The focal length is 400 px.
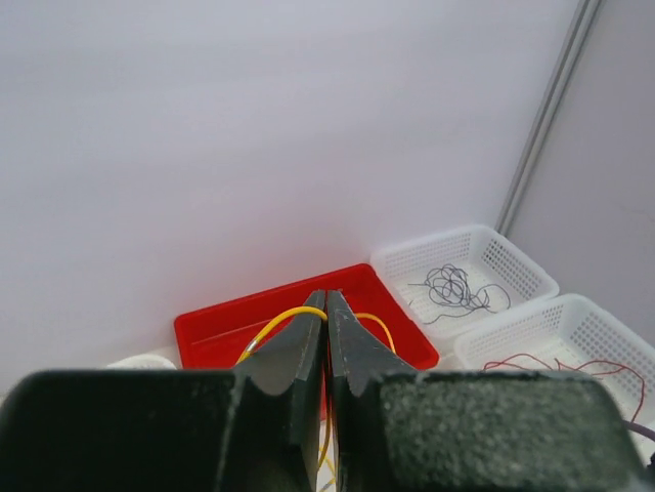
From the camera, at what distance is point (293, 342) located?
0.094m

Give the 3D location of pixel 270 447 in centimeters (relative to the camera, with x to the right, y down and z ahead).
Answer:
(-0.7, 2.2, 4.5)

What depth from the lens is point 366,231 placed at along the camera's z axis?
877mm

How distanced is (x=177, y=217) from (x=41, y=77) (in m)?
0.260

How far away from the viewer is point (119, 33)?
19.16 inches

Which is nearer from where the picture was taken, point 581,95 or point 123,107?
point 123,107

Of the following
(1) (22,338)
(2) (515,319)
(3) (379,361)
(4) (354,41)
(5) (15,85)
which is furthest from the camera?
(2) (515,319)

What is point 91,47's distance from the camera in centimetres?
48.3

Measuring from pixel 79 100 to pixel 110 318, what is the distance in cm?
39.3

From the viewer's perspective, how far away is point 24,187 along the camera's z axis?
1.783 feet

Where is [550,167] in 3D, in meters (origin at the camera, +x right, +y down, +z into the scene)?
(0.499, -0.192, 0.902)

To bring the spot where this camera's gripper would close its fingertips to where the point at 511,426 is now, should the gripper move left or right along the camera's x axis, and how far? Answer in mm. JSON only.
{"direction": "right", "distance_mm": 16}

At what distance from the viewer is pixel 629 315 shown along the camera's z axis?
0.810m

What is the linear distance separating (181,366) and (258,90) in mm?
535

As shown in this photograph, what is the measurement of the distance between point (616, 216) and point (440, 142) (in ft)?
1.243

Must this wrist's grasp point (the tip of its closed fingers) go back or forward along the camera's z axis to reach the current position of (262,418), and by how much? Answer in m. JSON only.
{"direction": "back", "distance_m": 0.109}

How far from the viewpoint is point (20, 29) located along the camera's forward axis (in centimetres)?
44.8

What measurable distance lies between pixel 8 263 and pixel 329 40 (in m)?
0.586

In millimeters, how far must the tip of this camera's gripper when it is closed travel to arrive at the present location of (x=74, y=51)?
519

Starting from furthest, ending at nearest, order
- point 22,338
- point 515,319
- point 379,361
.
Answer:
point 515,319 > point 22,338 > point 379,361

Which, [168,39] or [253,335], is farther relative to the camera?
[253,335]

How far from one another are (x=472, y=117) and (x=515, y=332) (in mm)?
442

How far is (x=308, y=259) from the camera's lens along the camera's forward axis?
85.7 centimetres

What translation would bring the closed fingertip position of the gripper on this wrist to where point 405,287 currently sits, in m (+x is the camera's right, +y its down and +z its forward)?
(0.183, 0.067, 0.813)

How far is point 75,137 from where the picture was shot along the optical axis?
0.534 m

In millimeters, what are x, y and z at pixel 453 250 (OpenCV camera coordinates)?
(314, -4, 1017)

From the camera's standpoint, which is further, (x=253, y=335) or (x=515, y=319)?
(x=253, y=335)
